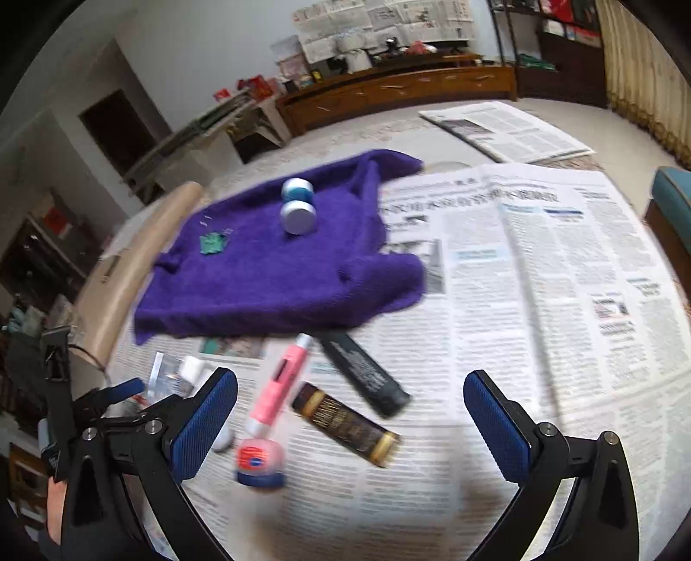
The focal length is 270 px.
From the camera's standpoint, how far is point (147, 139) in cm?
263.7

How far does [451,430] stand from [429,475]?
0.103 feet

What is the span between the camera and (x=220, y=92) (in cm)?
171.0

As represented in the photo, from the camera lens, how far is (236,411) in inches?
7.52

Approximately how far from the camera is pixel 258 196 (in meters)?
0.35

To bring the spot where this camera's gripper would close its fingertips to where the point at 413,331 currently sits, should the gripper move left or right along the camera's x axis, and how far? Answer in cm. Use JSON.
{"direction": "right", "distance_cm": 4.3}

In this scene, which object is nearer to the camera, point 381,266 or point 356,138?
point 381,266

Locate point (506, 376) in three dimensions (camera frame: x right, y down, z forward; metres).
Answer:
(0.100, 0.052, 0.143)

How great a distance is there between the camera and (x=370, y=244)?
20.7 cm

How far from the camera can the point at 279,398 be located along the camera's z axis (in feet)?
0.58

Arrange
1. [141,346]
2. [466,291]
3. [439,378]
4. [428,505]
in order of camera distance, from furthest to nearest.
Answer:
[141,346], [466,291], [439,378], [428,505]

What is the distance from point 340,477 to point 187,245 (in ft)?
1.32

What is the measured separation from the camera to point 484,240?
0.21 metres

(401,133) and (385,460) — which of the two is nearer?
(385,460)

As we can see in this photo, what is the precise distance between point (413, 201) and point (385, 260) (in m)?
0.12

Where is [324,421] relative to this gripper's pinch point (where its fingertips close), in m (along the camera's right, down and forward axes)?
(-0.018, 0.045, 0.028)

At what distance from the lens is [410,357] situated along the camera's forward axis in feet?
0.57

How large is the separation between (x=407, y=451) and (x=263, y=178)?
1.619 ft

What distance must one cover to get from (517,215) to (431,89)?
1907mm

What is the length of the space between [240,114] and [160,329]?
165.5cm

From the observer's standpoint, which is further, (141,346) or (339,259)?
(141,346)

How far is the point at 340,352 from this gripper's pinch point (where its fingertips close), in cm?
5.4

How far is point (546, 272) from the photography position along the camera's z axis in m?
0.17

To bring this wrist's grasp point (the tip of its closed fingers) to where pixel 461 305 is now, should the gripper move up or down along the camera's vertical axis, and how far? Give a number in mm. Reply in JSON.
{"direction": "up", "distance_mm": 29}

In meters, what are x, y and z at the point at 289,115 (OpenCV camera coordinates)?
(-0.486, -1.424, 1.719)

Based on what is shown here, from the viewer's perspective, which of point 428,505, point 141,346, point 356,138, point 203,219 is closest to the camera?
point 428,505

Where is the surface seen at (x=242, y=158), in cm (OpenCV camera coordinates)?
(-96.7, -122.4, 201.8)
